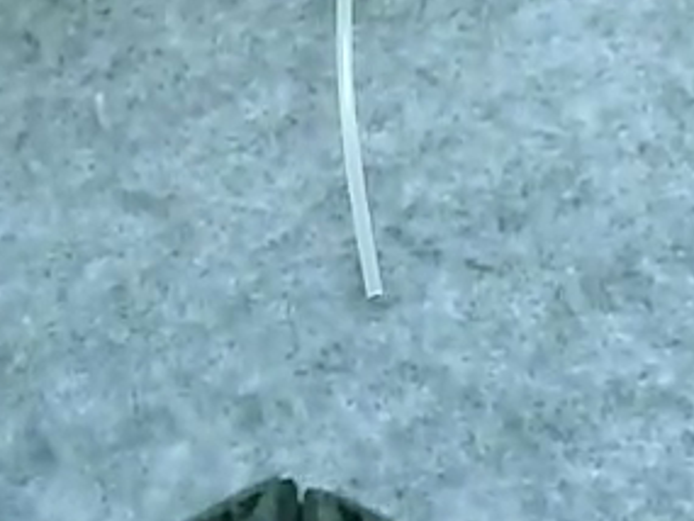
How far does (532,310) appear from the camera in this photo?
0.623 ft

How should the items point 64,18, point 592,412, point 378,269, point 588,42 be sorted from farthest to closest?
point 64,18 → point 588,42 → point 378,269 → point 592,412

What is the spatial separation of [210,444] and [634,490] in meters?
0.070

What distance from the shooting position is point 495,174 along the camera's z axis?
0.677 ft

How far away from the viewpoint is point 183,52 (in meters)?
0.235

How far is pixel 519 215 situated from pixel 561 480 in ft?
0.169

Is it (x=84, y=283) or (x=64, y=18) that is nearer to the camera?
(x=84, y=283)

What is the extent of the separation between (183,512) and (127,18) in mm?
115

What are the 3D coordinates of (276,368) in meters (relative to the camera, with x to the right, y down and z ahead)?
(-0.012, 0.019, 0.192)

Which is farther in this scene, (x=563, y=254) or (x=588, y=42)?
(x=588, y=42)

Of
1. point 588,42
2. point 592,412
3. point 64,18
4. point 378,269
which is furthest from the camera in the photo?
point 64,18

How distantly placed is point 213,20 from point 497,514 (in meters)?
0.125

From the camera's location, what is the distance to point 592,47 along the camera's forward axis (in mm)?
219

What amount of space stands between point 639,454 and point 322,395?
0.053 m

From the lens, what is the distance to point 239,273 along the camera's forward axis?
20.4 cm

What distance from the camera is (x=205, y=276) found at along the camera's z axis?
0.671 ft

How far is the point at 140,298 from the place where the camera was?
8.03 inches

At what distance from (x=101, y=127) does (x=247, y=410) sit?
0.242ft

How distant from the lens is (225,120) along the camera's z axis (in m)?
0.224

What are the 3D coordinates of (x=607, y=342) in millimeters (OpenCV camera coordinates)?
(44, 14, 184)

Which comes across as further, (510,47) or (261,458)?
(510,47)

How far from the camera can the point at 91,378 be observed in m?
0.197

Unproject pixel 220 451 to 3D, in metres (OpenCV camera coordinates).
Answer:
(-0.021, 0.032, 0.185)
